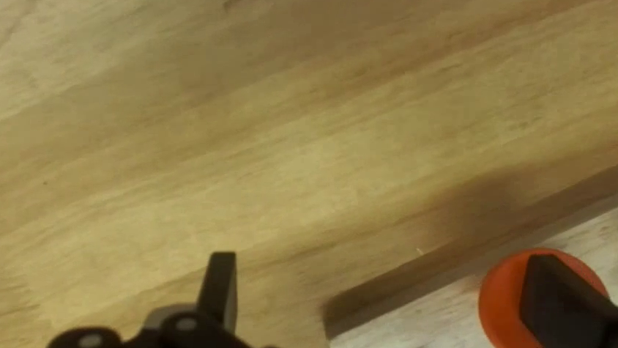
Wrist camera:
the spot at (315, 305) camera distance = 7.9 inches
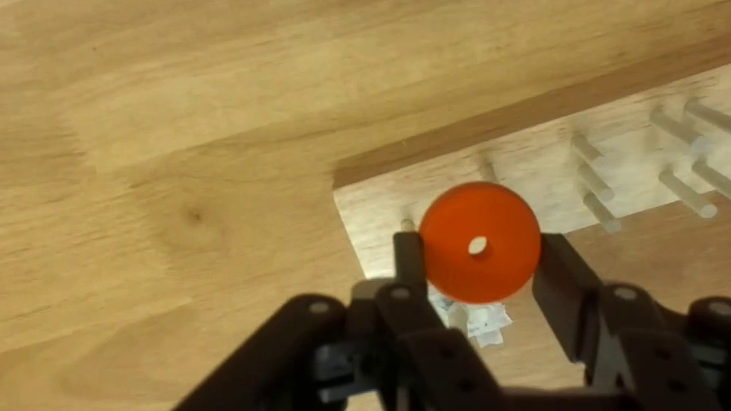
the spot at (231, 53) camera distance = 9.1 inches
